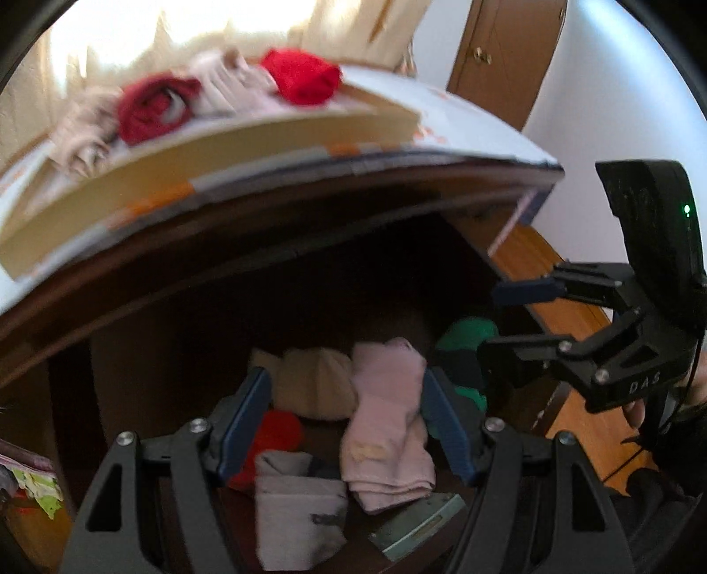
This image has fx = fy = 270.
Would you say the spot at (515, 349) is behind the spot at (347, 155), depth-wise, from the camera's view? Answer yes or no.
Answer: No
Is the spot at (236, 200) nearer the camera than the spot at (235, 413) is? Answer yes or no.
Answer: No
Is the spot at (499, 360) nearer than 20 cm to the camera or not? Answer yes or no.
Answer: Yes
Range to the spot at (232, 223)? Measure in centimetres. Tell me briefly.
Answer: It's roughly 11.8 cm from the lens.
